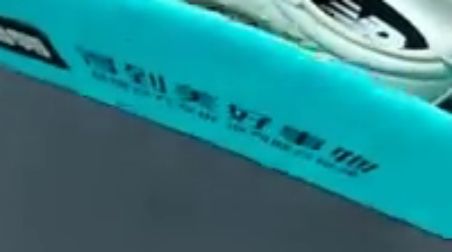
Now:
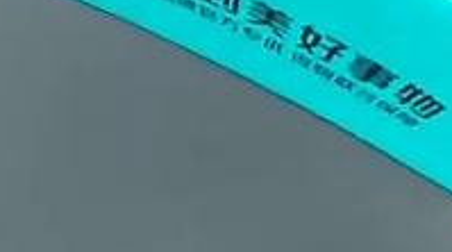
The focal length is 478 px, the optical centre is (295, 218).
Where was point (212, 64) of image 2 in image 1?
[159, 127]
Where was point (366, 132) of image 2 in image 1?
[311, 177]
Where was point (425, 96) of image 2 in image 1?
[357, 156]
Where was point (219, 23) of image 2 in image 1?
[153, 98]
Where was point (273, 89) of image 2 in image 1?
[220, 147]
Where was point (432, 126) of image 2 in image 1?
[371, 177]
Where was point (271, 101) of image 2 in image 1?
[220, 157]
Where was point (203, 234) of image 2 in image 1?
out of view
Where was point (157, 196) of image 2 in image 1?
out of view
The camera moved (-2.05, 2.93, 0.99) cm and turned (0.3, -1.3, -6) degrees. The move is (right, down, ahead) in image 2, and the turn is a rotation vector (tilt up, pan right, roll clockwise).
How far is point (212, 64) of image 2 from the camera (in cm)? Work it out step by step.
Match in image 1: (159, 127)
Lens distortion: too large to triangulate
Depth by eye ≈ 26.7 cm
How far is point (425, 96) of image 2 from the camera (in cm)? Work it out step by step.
Match in image 1: (357, 156)
Lens distortion: too large to triangulate
Depth by eye ≈ 19.1 cm
